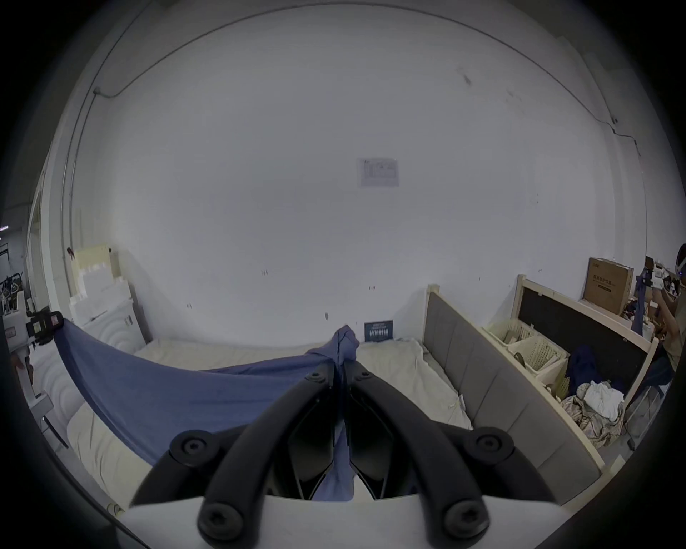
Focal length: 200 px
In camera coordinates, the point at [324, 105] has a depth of 87 cm.
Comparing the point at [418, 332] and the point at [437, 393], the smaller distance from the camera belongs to the point at [437, 393].
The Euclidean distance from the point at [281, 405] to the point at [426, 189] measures 118 cm.
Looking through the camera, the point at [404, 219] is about 105 cm away.
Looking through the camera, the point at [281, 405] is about 6 cm away.
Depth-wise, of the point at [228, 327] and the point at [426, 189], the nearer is the point at [426, 189].
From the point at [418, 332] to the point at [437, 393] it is 55 cm.
